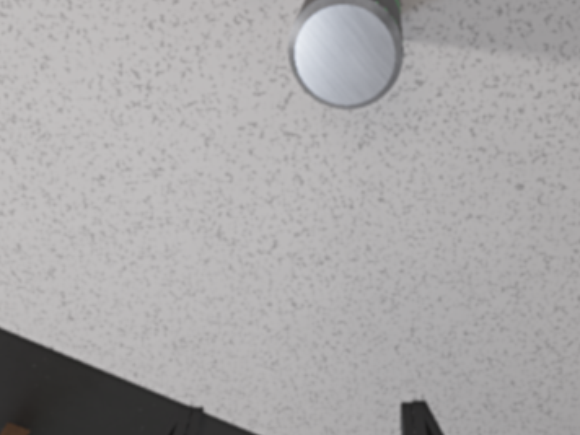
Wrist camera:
Looking through the camera, the surface at (52, 307) is about 0.571 m away.
Comparing how far the surface at (100, 264) and the can at (349, 31) are from the camera, the farther is the surface at (100, 264).
Of the surface at (523, 204) and the surface at (139, 294), the one nearer the lens is the surface at (523, 204).
The distance between the camera and the surface at (165, 259) comes out to 0.529 m.
The Euclidean distance from the can at (349, 31) to the surface at (100, 264) measures 0.339 m.
Measured point to point, the surface at (52, 307) and the surface at (241, 147) are 0.238 m apart.
